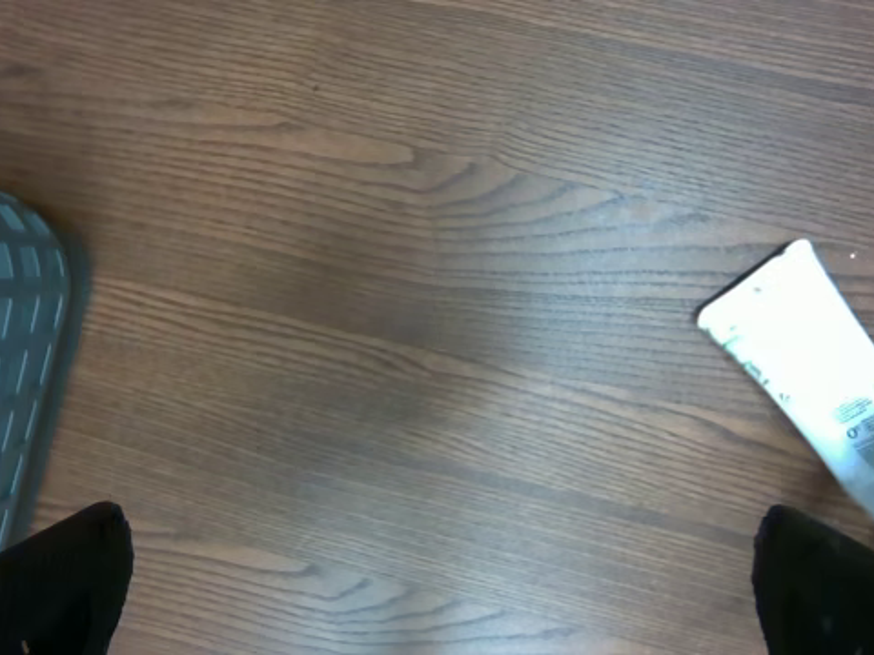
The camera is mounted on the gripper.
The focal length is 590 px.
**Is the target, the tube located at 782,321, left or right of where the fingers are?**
right

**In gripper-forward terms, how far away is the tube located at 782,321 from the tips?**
about 26.2 centimetres

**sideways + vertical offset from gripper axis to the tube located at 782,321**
21.7 centimetres to the right / 8.5 centimetres down

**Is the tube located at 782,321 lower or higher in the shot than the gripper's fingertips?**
higher

